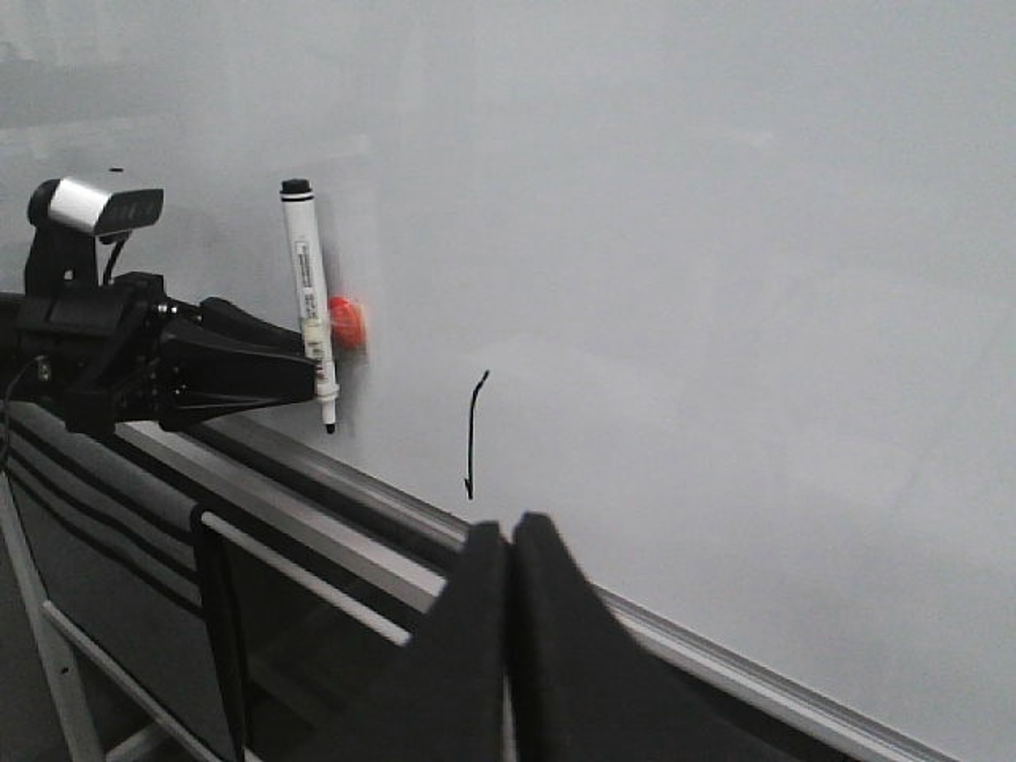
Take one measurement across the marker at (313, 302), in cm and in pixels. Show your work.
Actual size ≈ 13.8 cm
Edge pixels: (295, 180), (333, 431)
Size in the image = sqrt((333 - 295)^2 + (431 - 180)^2) = 254 px
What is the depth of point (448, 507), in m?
0.409
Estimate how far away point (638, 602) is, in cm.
34.8
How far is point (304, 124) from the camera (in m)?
0.386
